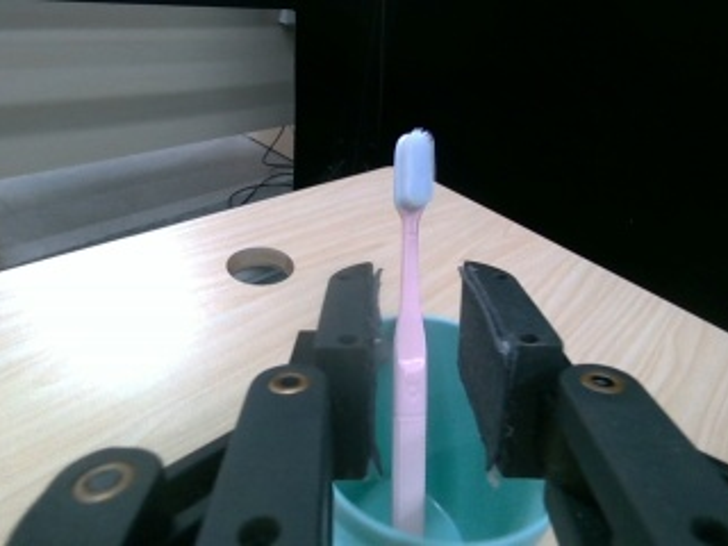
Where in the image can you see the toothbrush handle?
(408, 283)

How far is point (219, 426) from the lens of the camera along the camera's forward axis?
249 millimetres

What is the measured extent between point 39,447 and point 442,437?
183 millimetres

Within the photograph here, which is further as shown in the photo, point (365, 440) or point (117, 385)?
point (117, 385)

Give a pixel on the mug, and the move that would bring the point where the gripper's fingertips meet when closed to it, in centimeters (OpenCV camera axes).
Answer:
(458, 503), offset (2.7, 8.8, 8.8)

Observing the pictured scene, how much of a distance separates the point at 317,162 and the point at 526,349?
4.172ft

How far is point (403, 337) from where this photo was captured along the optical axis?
162 mm

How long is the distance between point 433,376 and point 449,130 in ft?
2.997

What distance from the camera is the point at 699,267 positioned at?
2.494 ft

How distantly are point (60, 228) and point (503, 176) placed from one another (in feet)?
4.260

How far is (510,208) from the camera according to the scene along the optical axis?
3.200 ft

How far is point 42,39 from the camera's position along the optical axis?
3.586ft

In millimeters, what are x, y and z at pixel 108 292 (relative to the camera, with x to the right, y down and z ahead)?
(-165, 12, 318)

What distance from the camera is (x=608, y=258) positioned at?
0.860 metres

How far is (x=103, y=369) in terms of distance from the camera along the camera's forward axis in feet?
0.876

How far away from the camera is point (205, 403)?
10.22 inches

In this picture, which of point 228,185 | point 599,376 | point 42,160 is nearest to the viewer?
point 599,376

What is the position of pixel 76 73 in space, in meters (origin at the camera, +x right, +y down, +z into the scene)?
(-0.689, -0.477, 1.175)

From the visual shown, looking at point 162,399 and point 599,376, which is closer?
point 599,376
